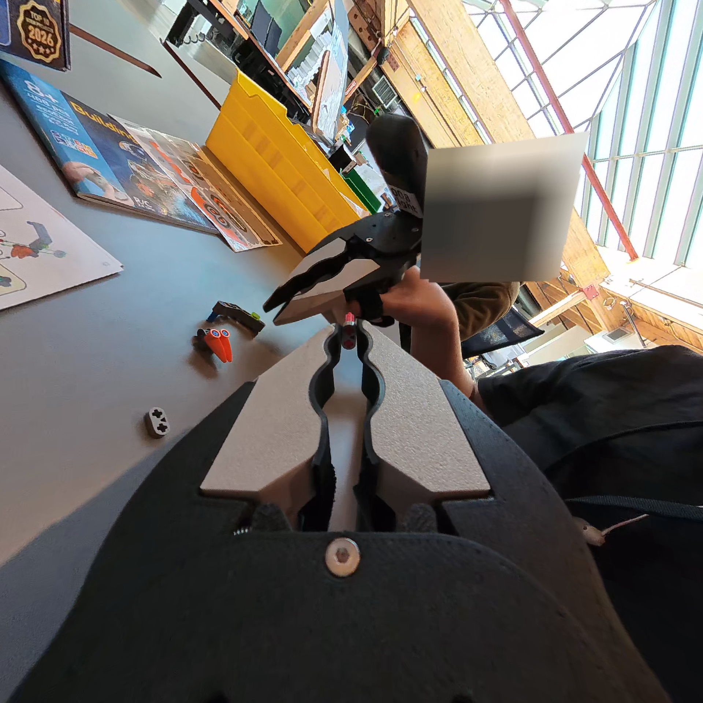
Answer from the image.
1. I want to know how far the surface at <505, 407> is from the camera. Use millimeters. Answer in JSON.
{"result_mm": 392}
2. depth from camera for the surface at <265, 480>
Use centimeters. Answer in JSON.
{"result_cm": 6.7}
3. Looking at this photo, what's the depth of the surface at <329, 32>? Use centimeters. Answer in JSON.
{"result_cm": 441.7}
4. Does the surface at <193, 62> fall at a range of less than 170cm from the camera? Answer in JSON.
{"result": true}
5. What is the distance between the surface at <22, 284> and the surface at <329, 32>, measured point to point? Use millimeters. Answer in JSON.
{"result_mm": 6395}
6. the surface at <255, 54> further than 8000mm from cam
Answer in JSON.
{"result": false}
